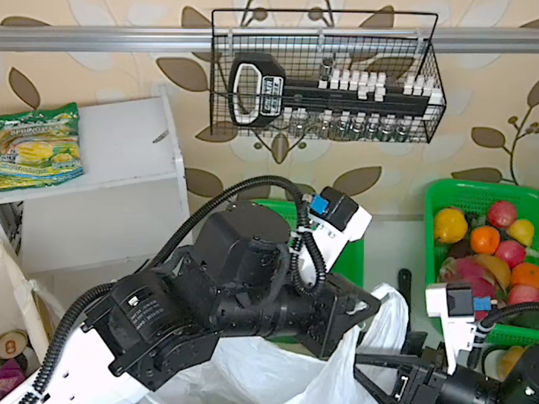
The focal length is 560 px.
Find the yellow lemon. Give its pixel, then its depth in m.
(451, 225), 1.096 m
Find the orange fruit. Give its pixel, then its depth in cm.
(485, 239), 110.6 cm
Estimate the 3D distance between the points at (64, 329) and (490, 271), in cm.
85.7
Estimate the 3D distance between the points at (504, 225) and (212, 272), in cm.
91.2
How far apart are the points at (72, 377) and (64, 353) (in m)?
0.023
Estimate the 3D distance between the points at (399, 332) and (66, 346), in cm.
36.5
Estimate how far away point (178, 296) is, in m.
0.471
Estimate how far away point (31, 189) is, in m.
0.807
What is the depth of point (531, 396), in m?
0.503
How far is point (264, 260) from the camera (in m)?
0.438
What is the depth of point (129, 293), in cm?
43.5
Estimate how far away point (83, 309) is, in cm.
44.0
